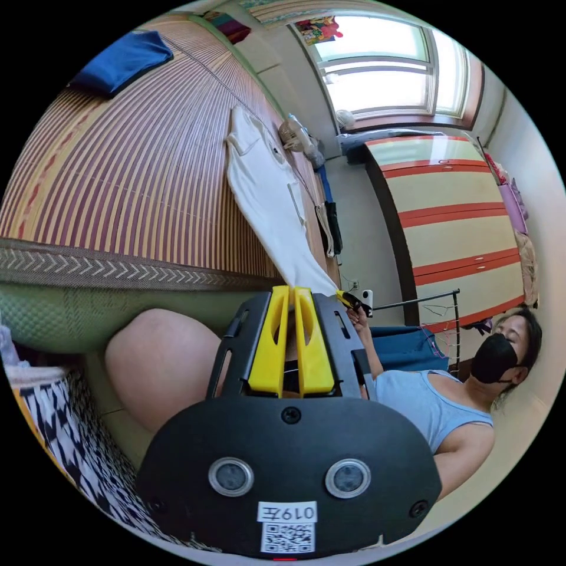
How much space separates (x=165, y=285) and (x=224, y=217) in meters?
0.193

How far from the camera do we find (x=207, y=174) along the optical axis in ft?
0.879

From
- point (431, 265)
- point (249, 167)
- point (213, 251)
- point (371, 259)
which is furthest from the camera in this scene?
point (371, 259)

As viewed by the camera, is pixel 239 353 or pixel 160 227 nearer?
pixel 239 353

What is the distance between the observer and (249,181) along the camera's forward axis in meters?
0.386

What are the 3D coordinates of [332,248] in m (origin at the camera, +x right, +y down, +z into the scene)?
(0.384, -0.327, 1.309)

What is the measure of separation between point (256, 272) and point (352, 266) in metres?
1.888

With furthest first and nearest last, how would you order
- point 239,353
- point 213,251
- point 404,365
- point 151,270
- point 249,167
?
point 404,365, point 249,167, point 213,251, point 151,270, point 239,353

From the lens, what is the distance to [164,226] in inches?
7.50

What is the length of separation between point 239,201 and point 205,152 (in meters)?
0.140

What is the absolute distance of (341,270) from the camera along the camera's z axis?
2.101 metres

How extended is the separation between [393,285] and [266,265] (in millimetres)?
1900

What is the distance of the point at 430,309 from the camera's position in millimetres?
1188

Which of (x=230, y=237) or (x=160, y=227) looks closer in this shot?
(x=160, y=227)

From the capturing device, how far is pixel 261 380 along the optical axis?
64mm

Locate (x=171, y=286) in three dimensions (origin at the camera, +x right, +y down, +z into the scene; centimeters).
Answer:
(-16.1, -0.2, 20.2)

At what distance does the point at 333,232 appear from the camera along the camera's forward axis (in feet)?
4.305

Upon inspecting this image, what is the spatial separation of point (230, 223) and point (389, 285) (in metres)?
2.025

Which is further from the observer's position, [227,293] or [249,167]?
[249,167]

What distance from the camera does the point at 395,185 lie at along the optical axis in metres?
1.274

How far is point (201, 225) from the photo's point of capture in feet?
0.850

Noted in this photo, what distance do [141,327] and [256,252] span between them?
1.061 feet

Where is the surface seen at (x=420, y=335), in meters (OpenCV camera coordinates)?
(1.150, 0.401, 1.112)
